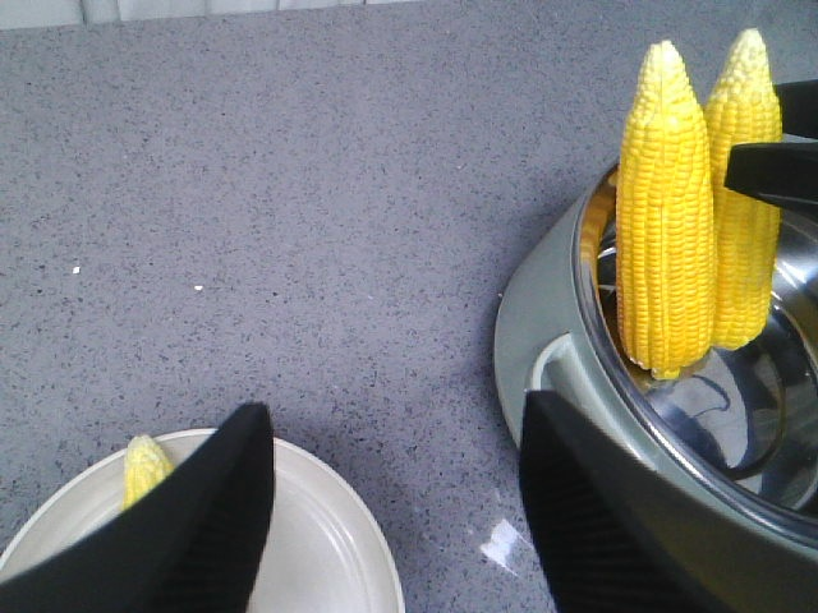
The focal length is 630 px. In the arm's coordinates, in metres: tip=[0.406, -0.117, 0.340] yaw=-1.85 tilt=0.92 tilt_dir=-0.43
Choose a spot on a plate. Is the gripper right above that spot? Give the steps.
Plate: pixel (327, 562)
Spot straight below the gripper: (287, 570)
Gap right in the image ≈ 0.021 m
Gap up in the image ≈ 0.004 m
Image right, in the arm's axes = (cos(yaw), sin(yaw)) = (cos(-1.85), sin(-1.85)) = (-0.276, -0.961)
Image up, in the arm's axes = (-sin(yaw), cos(yaw)) = (0.961, -0.276)
Move = gap right × image right + gap up × image up = 0.021 × (-0.276, -0.961) + 0.004 × (0.961, -0.276) = (-0.002, -0.021) m
New position = tip + move = (0.406, -0.117) + (-0.002, -0.021) = (0.404, -0.138) m
Distance to move = √((-0.002)² + (-0.021)²) = 0.021 m
Lined up (within 0.02 m)? 0.021 ≥ 0.02, so no
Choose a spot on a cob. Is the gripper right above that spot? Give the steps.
Cob: pixel (666, 267)
Spot straight below the gripper: (287, 570)
Gap right in the image ≈ 0.175 m
Gap up in the image ≈ 0.138 m
Image right, in the arm's axes = (cos(yaw), sin(yaw)) = (cos(-1.85), sin(-1.85)) = (-0.276, -0.961)
Image up, in the arm's axes = (-sin(yaw), cos(yaw)) = (0.961, -0.276)
Move = gap right × image right + gap up × image up = 0.175 × (-0.276, -0.961) + 0.138 × (0.961, -0.276) = (0.084, -0.206) m
New position = tip + move = (0.406, -0.117) + (0.084, -0.206) = (0.490, -0.323) m
Distance to move = √(0.084² + (-0.206)²) = 0.222 m
Lined up (within 0.02 m)? 0.222 ≥ 0.02, so no
